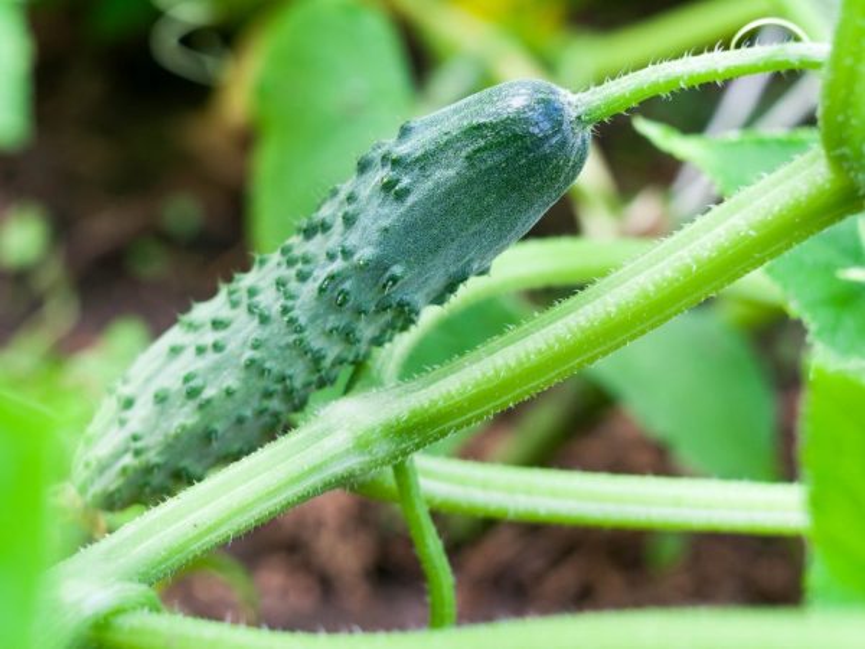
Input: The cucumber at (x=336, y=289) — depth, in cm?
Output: 27.0
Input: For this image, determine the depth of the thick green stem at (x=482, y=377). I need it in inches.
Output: 9.9
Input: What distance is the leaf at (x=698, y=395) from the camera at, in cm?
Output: 46.5
